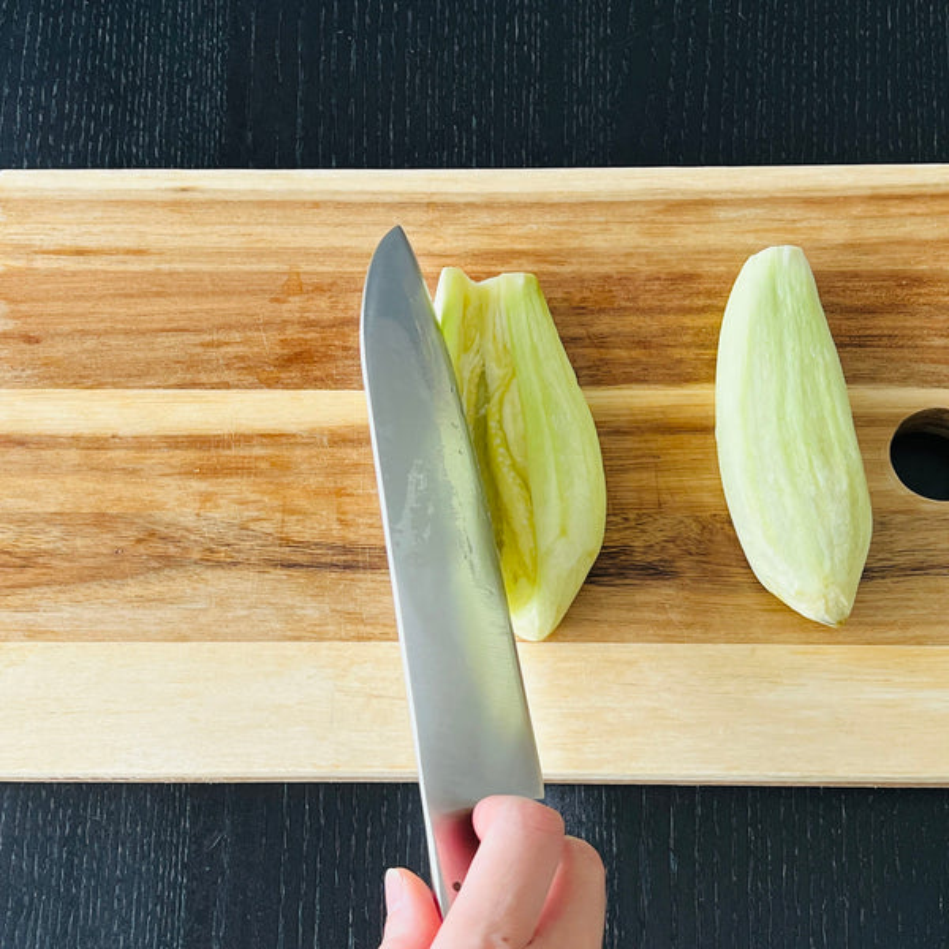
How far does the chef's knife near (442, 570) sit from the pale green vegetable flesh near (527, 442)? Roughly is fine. 66 mm
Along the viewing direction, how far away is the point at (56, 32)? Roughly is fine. Around 667 mm.
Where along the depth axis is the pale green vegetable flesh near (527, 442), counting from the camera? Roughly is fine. 534 mm or so.
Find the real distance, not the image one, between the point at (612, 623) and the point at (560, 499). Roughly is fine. I get 51 mm.
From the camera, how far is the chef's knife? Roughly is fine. Approximately 495 mm.
